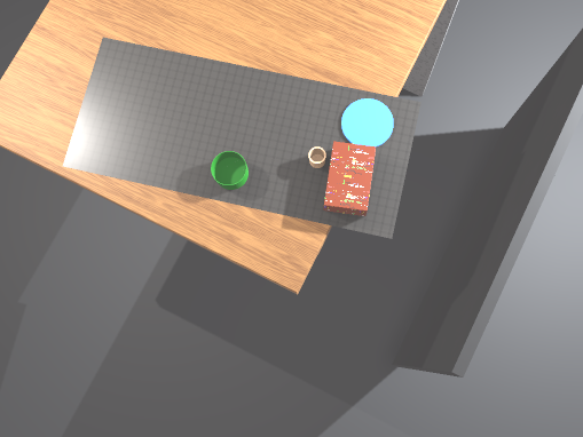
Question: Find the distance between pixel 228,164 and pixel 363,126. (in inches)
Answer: 10.7

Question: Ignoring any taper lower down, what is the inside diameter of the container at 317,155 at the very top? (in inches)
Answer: 1.1

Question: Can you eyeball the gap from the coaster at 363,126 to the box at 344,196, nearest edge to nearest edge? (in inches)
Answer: 0.4

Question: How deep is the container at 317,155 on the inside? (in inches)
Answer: 1.2

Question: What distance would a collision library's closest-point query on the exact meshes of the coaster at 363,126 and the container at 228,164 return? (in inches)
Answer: 7.8

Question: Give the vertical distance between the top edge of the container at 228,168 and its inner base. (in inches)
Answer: 1.1

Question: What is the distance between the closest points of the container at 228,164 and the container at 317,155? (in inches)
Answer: 4.6

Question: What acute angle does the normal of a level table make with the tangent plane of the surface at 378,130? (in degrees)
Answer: 90

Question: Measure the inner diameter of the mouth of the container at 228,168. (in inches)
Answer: 2.6

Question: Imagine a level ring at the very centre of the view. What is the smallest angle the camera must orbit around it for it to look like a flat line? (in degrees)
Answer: 76

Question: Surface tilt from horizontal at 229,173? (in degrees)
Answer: 0

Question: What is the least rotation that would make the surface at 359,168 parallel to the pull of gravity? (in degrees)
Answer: 90

